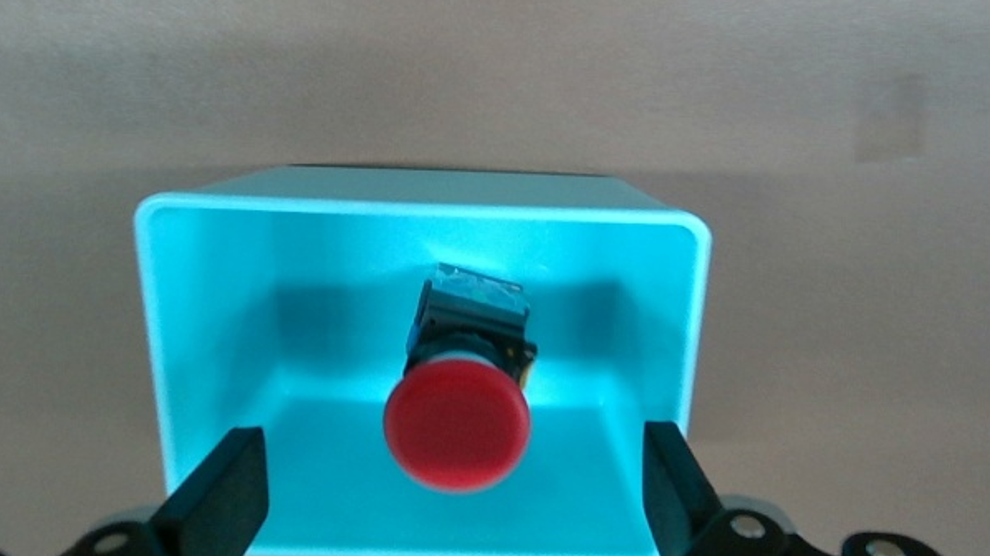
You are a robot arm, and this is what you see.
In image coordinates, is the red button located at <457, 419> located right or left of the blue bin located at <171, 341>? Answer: right
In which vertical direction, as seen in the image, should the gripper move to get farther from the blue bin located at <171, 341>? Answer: down
